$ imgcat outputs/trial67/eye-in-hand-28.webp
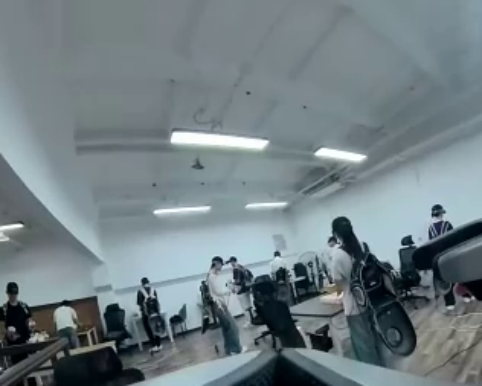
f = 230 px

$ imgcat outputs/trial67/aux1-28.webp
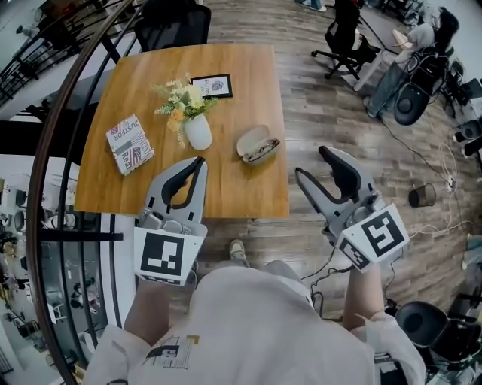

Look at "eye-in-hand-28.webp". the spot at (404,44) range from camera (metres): 2.54
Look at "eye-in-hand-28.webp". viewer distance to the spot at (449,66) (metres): 2.76
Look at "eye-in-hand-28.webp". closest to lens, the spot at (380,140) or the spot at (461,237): spot at (461,237)
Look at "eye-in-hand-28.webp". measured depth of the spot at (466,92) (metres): 3.01
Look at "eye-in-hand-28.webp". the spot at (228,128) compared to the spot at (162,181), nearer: spot at (228,128)
